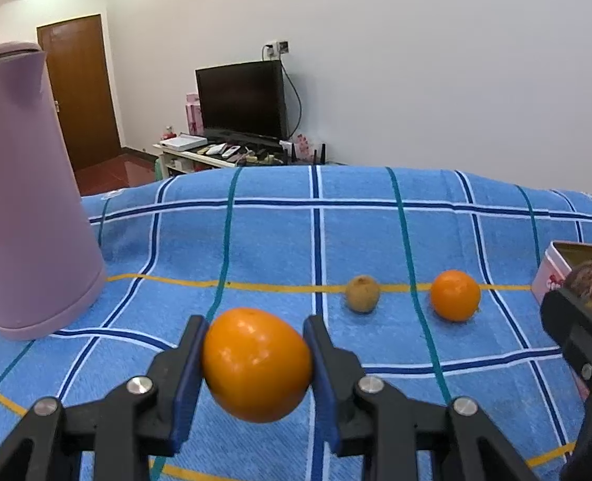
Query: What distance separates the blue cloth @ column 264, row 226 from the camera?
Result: It's about 28.1 centimetres away.
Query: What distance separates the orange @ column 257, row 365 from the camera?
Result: It's about 8.8 centimetres away.
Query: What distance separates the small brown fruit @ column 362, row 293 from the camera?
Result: It's about 22.7 centimetres away.
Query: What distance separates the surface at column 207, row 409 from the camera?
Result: It's about 15.6 centimetres away.
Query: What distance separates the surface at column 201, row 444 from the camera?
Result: It's about 13.8 centimetres away.
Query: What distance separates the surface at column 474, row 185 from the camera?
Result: It's about 29.3 centimetres away.
